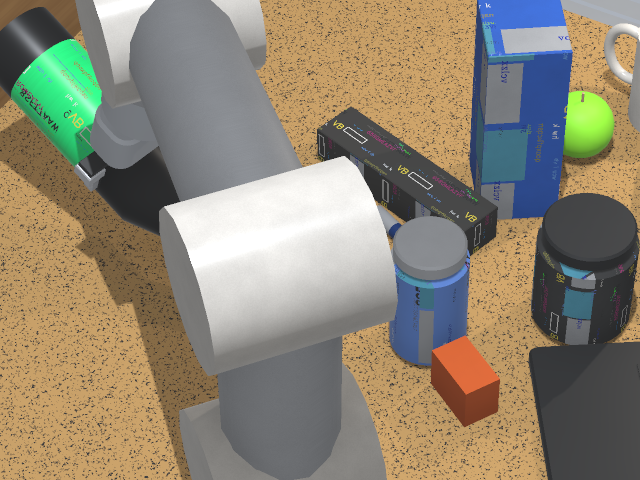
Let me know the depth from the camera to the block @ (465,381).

4.9 ft

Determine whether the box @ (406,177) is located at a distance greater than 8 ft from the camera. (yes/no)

No

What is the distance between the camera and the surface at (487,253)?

5.4 ft

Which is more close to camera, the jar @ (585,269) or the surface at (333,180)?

The surface at (333,180)

